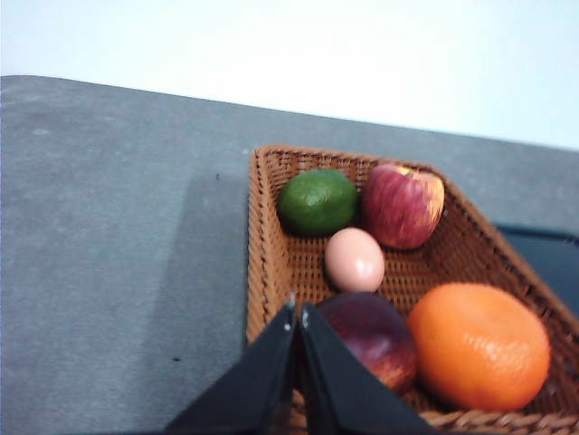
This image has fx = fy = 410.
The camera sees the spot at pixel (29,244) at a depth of 317 mm.
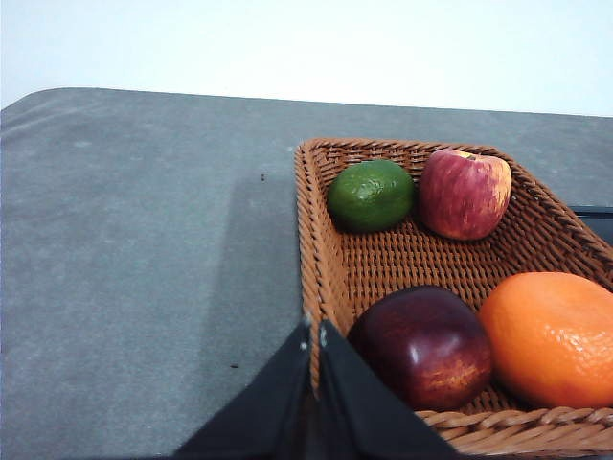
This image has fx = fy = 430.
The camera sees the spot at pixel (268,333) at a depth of 281 mm.
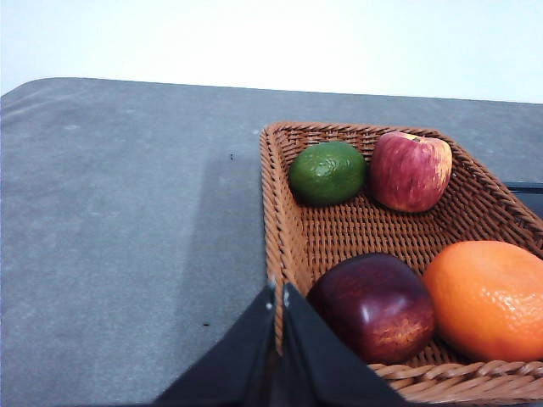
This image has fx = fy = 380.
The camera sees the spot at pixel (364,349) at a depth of 190 mm.
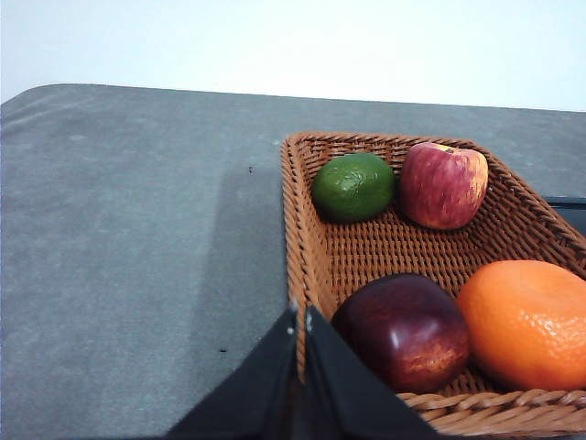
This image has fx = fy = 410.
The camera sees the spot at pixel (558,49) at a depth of 694 mm.
